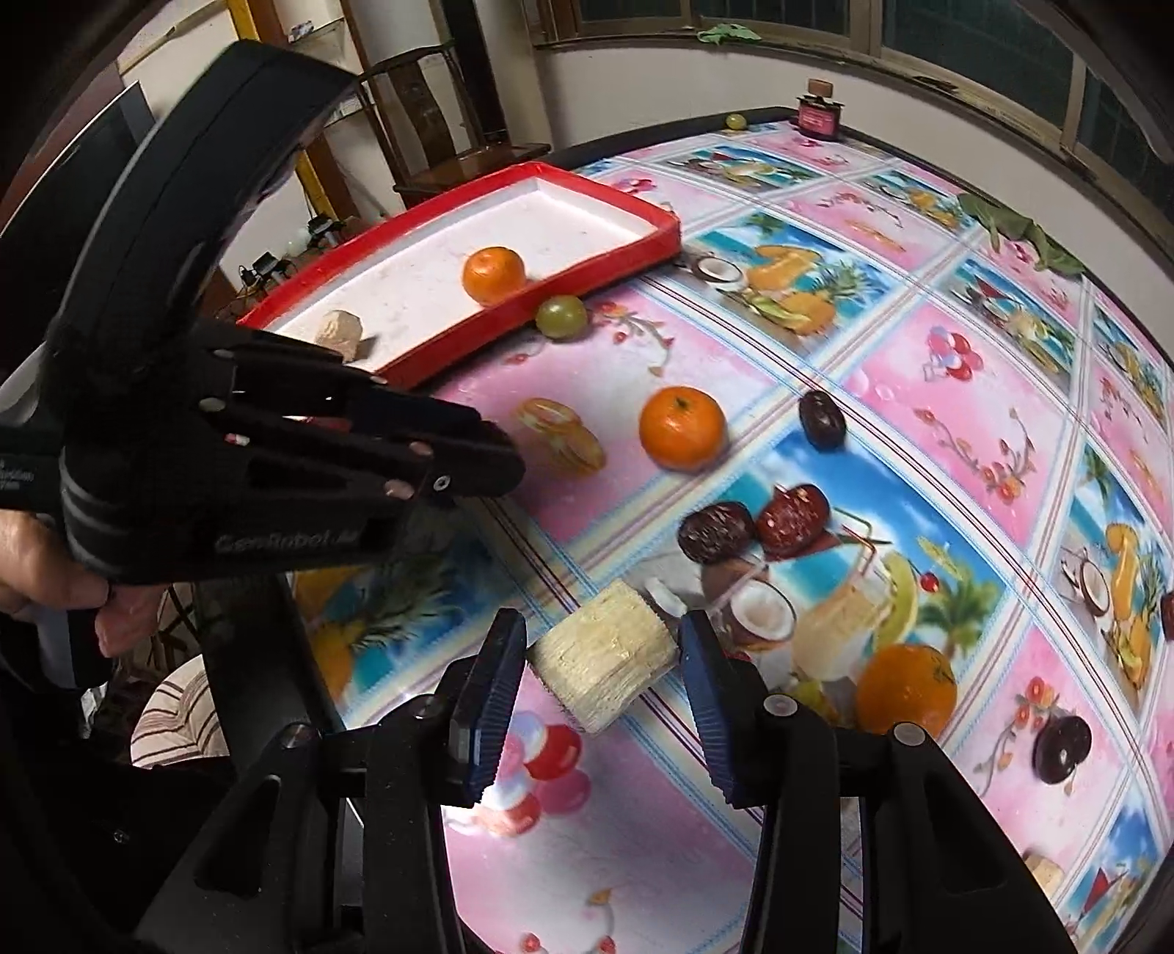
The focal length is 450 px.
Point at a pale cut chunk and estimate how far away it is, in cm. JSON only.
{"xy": [613, 647], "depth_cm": 11.0}
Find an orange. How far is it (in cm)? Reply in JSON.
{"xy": [682, 422], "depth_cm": 16.1}
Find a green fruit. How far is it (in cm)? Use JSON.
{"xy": [560, 316], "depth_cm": 21.4}
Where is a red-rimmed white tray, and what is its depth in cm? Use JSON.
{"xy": [580, 236], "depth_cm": 27.6}
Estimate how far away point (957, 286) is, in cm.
22.6
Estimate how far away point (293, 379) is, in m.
0.125
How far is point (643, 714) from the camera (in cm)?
13.8
